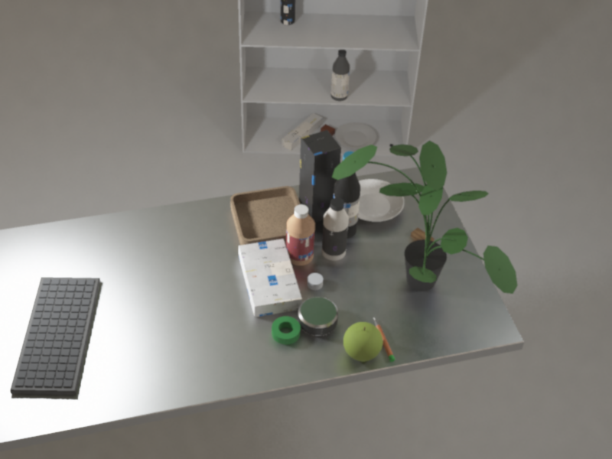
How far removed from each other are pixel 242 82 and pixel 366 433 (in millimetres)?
1378

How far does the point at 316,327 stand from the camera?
1.90 meters

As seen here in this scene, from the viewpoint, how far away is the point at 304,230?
1994 mm

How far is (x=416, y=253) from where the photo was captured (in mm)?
1989

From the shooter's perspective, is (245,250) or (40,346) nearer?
(40,346)

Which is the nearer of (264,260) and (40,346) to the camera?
(40,346)

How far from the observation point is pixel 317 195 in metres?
2.10

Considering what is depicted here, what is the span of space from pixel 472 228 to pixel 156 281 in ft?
5.13

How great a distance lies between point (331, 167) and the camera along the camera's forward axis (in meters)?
2.06

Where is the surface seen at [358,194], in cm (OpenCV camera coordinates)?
(11.8, -7.8, 204.7)

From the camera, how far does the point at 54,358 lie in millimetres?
1848

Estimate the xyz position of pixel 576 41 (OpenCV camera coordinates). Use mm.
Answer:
(1226, -852, 4128)

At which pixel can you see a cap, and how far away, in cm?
(315, 281), 200.9 cm

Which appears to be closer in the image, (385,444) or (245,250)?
(245,250)

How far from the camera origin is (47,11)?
4.18 m

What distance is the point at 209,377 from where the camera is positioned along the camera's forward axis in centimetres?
184.7

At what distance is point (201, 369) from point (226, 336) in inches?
3.79

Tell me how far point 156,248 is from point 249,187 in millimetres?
1318
